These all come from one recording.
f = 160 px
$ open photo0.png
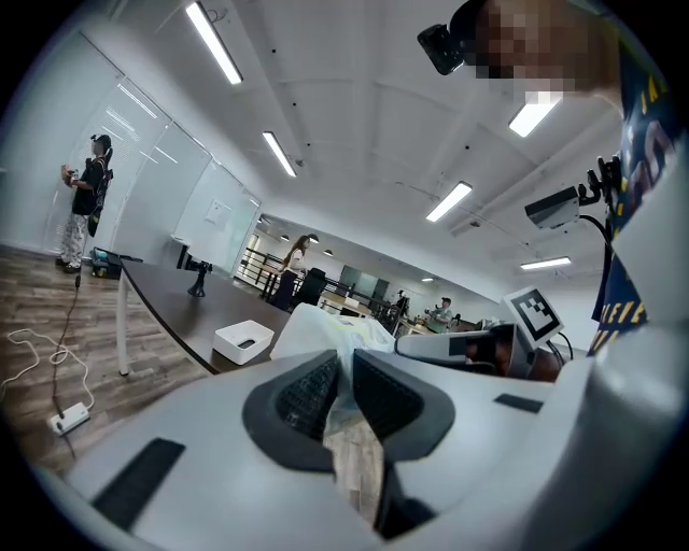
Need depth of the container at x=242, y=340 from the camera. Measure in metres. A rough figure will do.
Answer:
0.5 meters.
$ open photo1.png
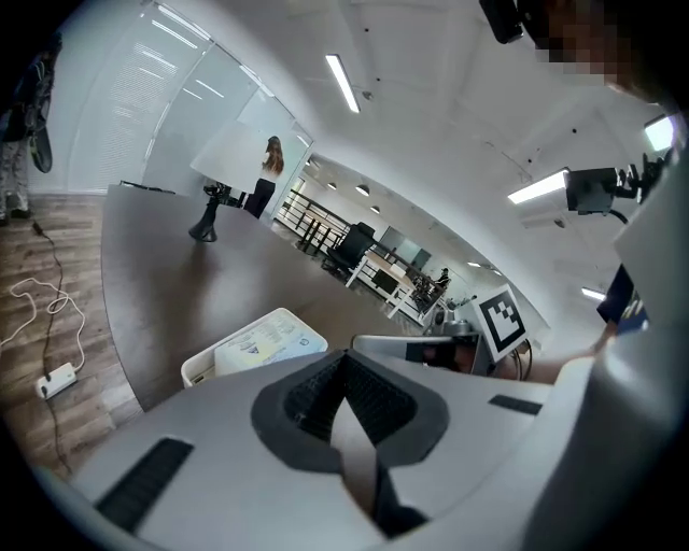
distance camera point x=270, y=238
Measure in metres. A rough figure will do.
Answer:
0.8 meters.
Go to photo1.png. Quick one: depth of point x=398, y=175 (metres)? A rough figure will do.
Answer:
3.0 meters.
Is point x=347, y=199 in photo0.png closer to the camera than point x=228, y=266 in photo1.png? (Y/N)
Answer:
N.
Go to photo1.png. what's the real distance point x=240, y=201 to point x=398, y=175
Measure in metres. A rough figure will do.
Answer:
3.0 meters.
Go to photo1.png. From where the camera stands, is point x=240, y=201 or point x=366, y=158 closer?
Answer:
Point x=240, y=201.
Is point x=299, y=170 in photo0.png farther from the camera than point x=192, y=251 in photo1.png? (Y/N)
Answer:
Y.
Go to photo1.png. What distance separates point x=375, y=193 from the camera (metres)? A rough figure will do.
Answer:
4.5 meters.
